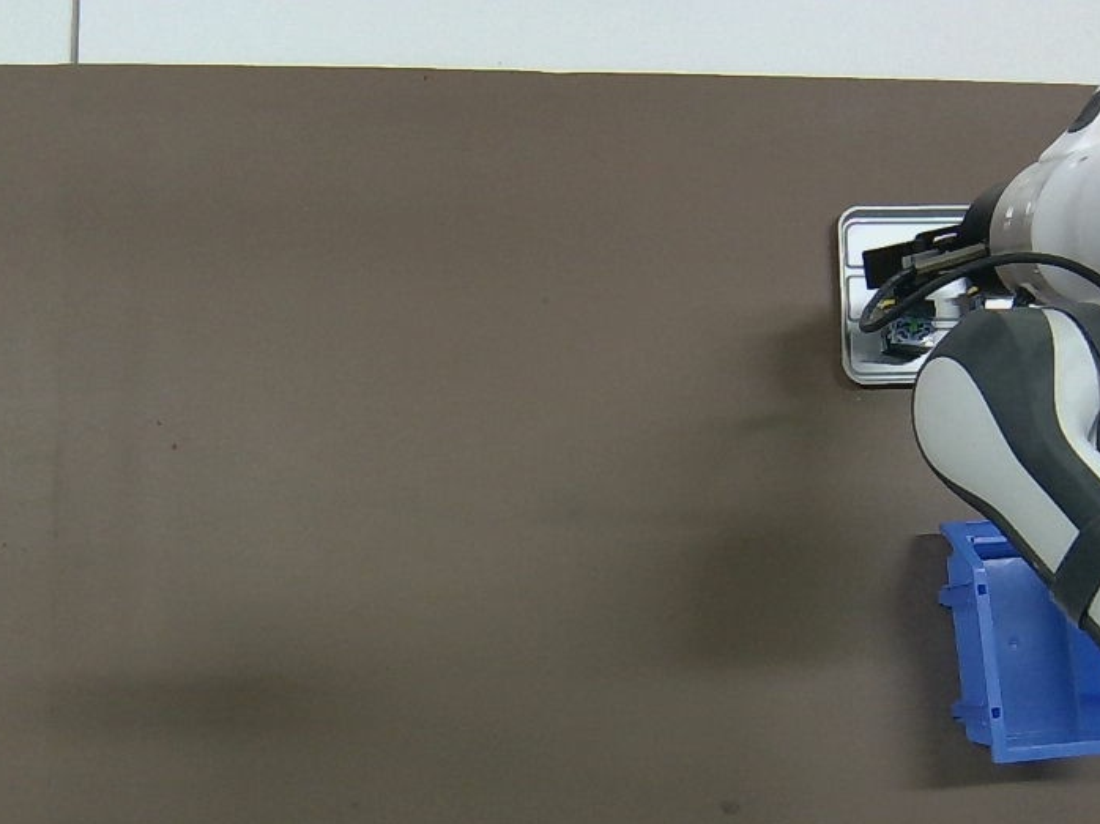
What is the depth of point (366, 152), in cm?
88.3
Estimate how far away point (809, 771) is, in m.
0.843
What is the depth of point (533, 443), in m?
0.865
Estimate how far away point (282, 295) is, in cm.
87.7
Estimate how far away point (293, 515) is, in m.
0.855
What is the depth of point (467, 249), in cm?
88.0
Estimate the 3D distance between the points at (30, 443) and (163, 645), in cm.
19.1
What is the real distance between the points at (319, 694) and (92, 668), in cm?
17.8
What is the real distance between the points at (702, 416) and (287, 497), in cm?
33.7
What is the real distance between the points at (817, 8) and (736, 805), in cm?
65.4
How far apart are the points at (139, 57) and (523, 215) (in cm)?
34.0
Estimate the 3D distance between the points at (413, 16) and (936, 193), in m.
0.454
